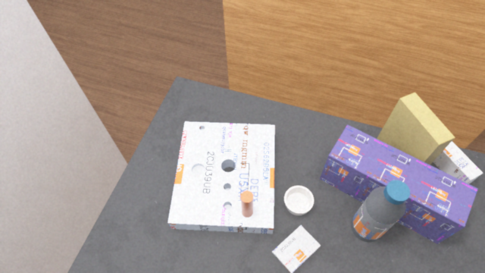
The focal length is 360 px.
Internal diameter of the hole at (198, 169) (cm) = 2.4
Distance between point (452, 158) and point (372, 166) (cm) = 16.8
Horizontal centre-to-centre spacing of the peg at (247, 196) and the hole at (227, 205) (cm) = 3.4
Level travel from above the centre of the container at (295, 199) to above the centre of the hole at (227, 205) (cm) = 12.1
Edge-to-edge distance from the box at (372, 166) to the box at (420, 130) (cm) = 0.6
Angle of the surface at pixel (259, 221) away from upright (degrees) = 90
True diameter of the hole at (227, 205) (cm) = 1.5
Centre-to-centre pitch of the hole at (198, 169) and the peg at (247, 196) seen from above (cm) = 11.6
